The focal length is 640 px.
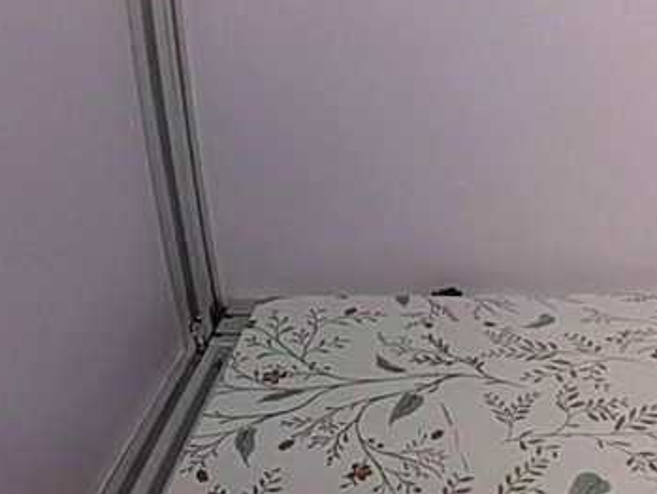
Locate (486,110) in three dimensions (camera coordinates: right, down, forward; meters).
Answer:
(0.114, -0.100, 0.452)

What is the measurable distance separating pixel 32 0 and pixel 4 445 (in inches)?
9.40

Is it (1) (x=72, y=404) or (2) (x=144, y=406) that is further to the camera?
(2) (x=144, y=406)

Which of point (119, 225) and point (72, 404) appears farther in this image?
point (119, 225)

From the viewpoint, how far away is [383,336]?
1.452 ft

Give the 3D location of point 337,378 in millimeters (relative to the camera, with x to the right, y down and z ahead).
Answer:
(6, 83, 403)

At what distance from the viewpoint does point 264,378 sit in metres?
0.410

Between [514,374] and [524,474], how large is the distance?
9.2 centimetres

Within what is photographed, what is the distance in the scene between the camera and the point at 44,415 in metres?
0.328

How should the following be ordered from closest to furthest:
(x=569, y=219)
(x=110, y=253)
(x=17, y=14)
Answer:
(x=17, y=14), (x=110, y=253), (x=569, y=219)

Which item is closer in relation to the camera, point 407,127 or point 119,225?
point 119,225

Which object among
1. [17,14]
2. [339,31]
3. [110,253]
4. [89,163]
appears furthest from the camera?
[339,31]

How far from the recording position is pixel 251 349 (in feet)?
1.444

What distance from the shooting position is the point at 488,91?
446 mm

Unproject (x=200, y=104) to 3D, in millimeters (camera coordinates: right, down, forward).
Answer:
(-98, -109, 480)

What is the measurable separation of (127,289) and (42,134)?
0.459 feet

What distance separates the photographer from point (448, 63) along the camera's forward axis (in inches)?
17.41

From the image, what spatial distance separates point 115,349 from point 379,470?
201 millimetres

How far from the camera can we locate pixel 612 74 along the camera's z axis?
16.76 inches

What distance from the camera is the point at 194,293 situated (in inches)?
20.61

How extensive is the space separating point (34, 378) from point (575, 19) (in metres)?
0.418

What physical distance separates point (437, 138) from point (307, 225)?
12.3 centimetres

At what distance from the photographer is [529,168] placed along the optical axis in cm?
46.3
